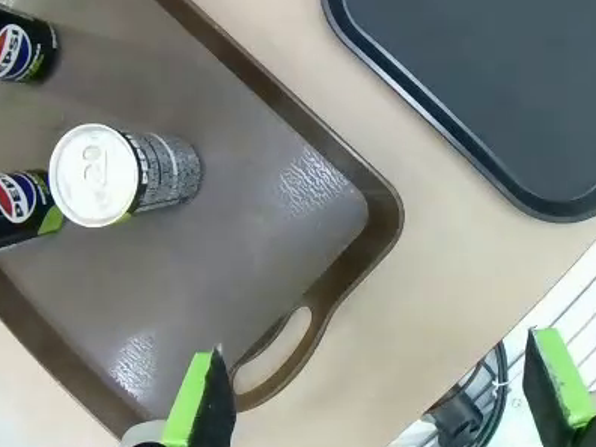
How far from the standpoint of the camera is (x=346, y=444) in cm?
40.2

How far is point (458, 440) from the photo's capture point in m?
0.50

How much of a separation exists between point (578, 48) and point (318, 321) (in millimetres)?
263

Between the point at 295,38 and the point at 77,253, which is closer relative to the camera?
the point at 295,38

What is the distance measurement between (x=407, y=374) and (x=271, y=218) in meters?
0.15

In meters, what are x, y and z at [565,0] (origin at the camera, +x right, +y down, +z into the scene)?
(0.186, -0.156, 0.328)

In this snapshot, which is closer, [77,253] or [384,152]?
[384,152]

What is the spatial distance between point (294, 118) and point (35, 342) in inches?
10.65

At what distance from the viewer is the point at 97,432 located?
43.0 cm

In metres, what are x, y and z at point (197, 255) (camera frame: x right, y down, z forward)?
(-0.072, 0.023, 0.388)

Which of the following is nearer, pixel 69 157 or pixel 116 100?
pixel 69 157

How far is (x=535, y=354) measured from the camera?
0.12 m

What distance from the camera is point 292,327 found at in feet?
1.26

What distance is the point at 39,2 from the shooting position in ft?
1.23

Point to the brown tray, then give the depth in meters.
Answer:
[247,256], 0.383 meters

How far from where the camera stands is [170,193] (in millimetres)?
325

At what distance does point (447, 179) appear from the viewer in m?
0.36

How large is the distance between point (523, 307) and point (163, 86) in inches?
11.94
